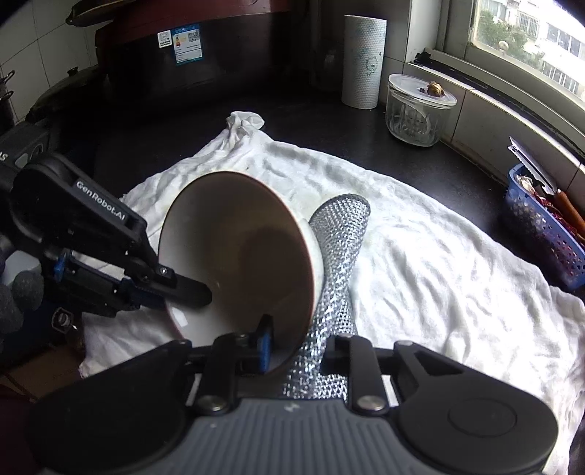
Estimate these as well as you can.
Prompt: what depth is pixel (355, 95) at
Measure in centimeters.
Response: about 41cm

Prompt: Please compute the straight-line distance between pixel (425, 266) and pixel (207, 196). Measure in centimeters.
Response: about 18cm

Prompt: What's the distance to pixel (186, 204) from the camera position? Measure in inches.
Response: about 5in

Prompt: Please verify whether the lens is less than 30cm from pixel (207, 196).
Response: yes

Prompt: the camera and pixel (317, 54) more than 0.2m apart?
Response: yes

